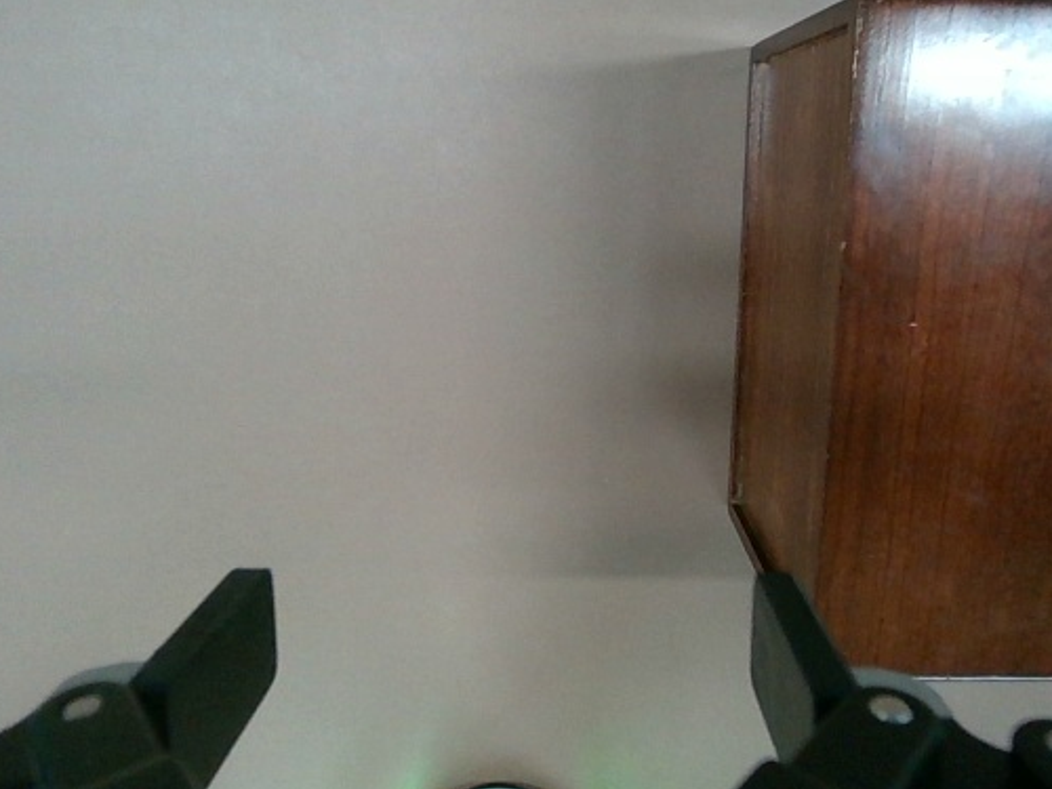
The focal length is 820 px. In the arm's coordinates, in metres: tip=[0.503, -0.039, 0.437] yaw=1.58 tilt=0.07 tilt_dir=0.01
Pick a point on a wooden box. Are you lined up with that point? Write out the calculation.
Wooden box: pixel (981, 455)
Where the gripper would land: (550, 297)
Offset right in the image ≈ 0.217 m
Offset up in the image ≈ -0.053 m
Image right, in the arm's axes = (cos(yaw), sin(yaw)) = (cos(1.58), sin(1.58)) = (-0.009, 1.000)
Image up, in the arm's axes = (-sin(yaw), cos(yaw)) = (-1.000, -0.009)
Move = offset right × image right + offset up × image up = 0.217 × (-0.009, 1.000) + (-0.053) × (-1.000, -0.009) = (0.051, 0.217) m
Target = tip + move = (0.503, -0.039) + (0.051, 0.217) = (0.554, 0.178) m
Distance to move = √(0.051² + 0.217²) = 0.223 m
Lined up (within 0.02 m)? 0.223 ≥ 0.02, so no
